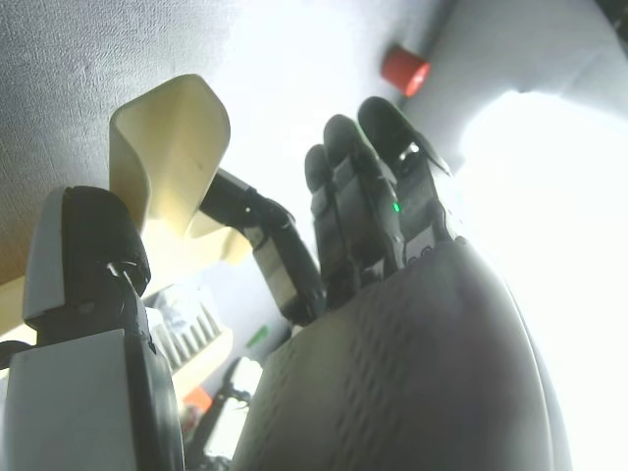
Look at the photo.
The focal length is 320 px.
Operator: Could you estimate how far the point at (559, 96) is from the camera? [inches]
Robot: 11.6 in.
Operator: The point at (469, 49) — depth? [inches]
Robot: 12.9 in.
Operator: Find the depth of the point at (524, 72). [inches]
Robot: 12.0 in.
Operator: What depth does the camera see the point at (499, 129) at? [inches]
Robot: 13.6 in.
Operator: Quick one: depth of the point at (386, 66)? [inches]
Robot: 11.8 in.
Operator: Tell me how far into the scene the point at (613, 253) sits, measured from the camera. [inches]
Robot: 13.0 in.
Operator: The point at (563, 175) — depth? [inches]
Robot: 12.8 in.
